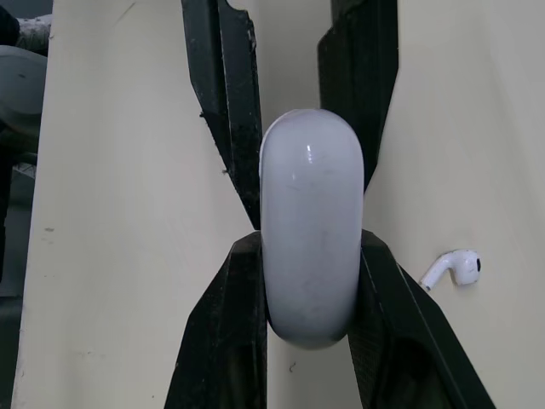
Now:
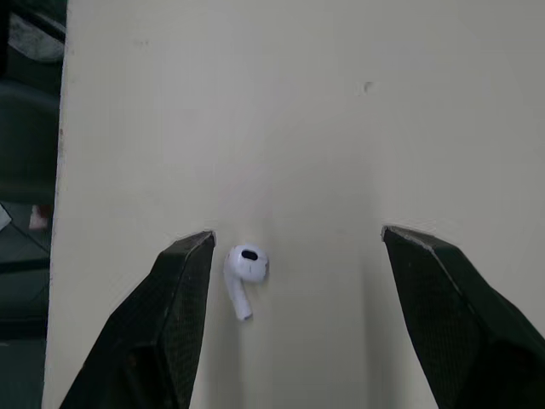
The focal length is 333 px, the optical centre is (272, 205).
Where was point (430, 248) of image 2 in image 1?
on the gripper
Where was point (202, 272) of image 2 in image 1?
on the gripper
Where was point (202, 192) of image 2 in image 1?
out of view
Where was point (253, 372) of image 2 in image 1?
out of view
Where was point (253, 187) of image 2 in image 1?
out of view
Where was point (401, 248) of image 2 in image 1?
on the gripper
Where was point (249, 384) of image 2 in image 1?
out of view
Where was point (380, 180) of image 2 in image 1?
out of view
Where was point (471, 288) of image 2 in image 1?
on the gripper
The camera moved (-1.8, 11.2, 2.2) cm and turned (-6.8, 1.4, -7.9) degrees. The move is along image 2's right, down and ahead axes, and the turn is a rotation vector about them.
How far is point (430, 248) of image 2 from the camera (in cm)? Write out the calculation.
Same point in image 1: it moves with the camera, so can't triangulate
Depth by eye ≈ 7.6 cm
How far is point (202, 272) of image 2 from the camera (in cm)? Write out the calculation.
Same point in image 1: it moves with the camera, so can't triangulate
Depth by eye ≈ 8.8 cm
